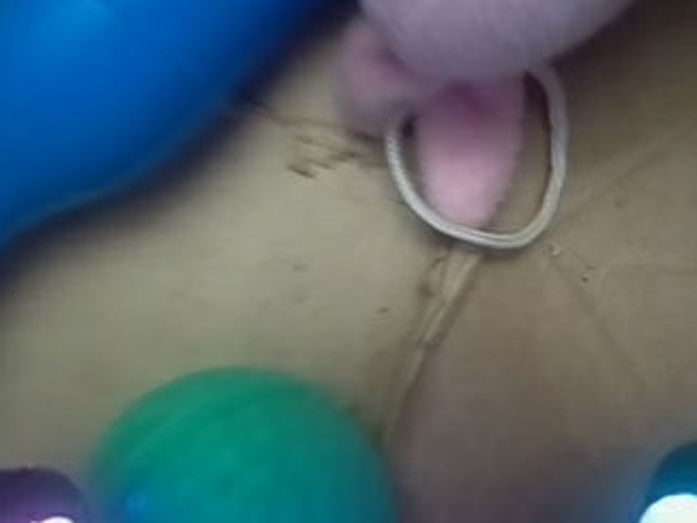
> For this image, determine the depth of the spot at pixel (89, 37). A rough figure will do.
11cm
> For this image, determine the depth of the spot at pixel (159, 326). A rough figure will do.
14cm
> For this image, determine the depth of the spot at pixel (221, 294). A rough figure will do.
14cm
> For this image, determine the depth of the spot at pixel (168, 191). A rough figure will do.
14cm
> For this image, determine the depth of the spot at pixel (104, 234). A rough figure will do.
14cm
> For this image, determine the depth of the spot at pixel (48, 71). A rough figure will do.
11cm
